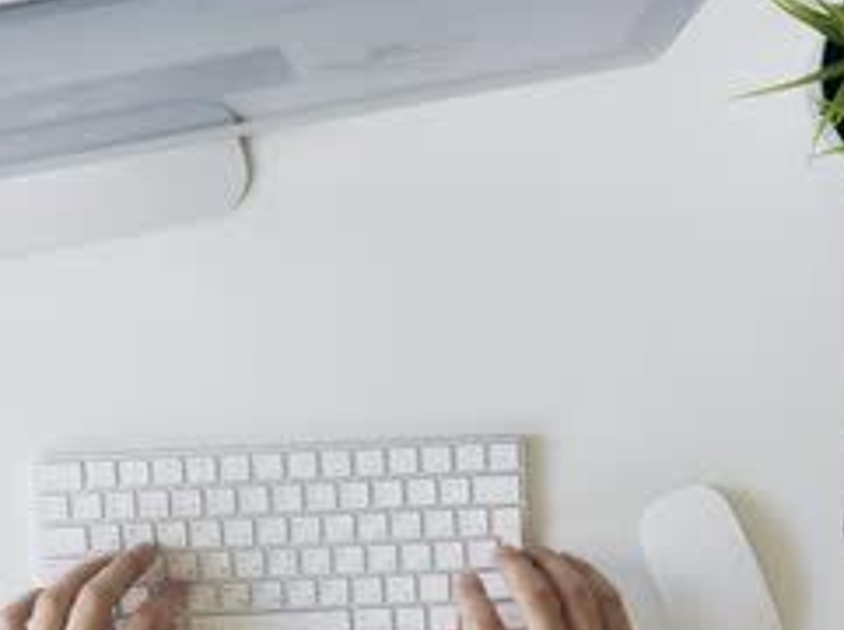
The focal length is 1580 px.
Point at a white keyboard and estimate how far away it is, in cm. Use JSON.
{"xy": [295, 530], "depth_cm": 91.1}
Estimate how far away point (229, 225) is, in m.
0.907
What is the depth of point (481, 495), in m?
0.908
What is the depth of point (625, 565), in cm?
92.6
